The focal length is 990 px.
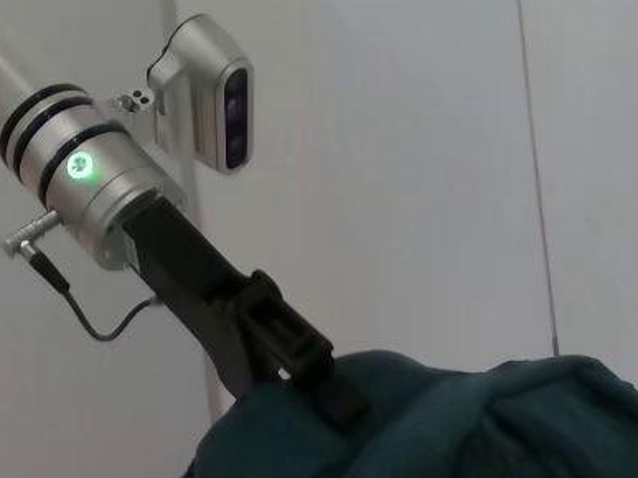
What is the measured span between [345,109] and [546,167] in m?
0.314

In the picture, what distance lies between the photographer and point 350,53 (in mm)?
1032

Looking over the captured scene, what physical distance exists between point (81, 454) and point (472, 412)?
1220 mm

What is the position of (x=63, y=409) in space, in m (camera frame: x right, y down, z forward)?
(-0.384, 0.257, 1.481)

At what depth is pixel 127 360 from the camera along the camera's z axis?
1.508 metres

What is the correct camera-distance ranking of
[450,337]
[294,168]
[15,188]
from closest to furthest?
[450,337]
[294,168]
[15,188]

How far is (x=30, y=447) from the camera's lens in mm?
1469

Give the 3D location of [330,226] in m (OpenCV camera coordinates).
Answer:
(0.013, -0.014, 1.120)

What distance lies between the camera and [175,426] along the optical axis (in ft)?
5.037

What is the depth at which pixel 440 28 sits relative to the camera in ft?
2.926

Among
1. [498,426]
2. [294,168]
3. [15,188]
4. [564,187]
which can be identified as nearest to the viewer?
[498,426]

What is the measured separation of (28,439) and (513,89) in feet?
3.190

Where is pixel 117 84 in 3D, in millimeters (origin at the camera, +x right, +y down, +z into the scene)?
(-300, -230, 1489)

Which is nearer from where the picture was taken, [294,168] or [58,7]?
[294,168]

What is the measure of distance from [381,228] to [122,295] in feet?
1.967

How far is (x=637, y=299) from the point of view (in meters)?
0.729

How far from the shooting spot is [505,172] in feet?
2.747

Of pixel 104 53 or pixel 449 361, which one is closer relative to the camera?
pixel 449 361

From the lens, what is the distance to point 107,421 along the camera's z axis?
150.2 centimetres

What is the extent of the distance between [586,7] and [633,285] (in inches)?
8.00

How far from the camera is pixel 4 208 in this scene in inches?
56.86

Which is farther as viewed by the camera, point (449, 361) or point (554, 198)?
point (449, 361)

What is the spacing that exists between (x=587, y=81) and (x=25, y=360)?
100.0 cm
